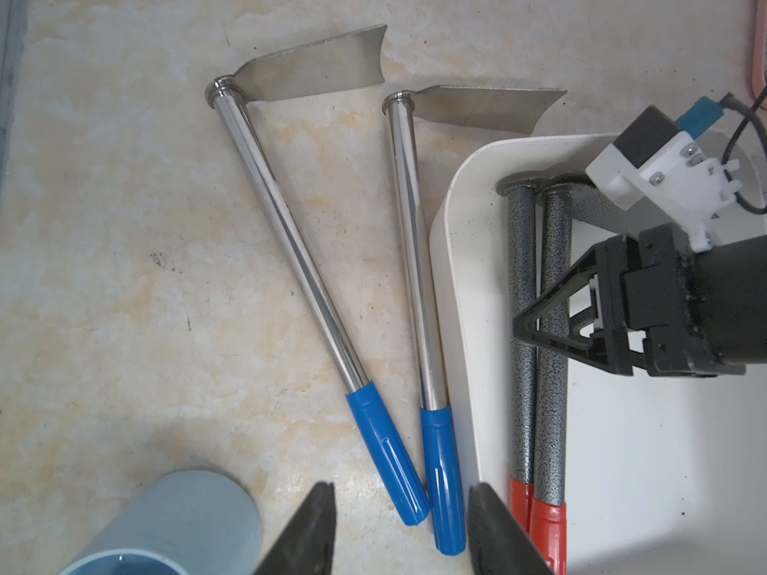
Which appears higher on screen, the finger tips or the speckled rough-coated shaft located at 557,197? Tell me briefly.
In the picture, the speckled rough-coated shaft located at 557,197 appears higher than the finger tips.
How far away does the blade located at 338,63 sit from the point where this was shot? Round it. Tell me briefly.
The blade located at 338,63 sits 25 centimetres from the camera.
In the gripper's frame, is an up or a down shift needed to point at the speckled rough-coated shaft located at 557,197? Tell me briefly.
It's up in the gripper's frame.
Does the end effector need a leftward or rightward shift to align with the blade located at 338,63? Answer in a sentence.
To line up with the blade located at 338,63, the gripper must shift left.
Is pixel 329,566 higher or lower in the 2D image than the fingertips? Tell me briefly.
In the 2D image, pixel 329,566 appears lower than the fingertips.
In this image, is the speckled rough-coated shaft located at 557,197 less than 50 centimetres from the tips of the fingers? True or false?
true
